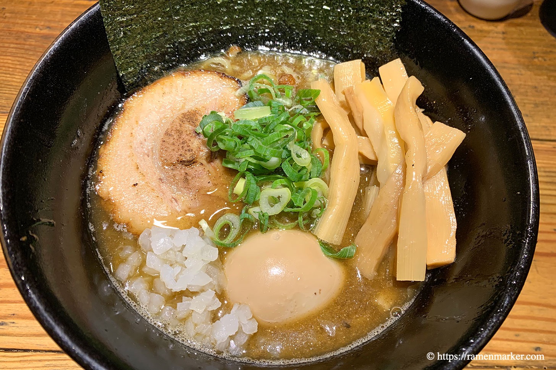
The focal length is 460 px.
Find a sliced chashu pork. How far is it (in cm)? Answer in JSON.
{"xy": [166, 153], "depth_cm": 20.6}
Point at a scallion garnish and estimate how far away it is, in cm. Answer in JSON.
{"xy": [270, 161], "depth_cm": 19.3}
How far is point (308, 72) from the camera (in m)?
0.24
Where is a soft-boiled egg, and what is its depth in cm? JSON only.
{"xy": [282, 275], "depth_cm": 17.8}
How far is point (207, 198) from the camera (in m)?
0.20
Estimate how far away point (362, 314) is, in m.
0.18
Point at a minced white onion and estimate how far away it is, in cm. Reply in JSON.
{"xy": [189, 279], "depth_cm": 17.3}
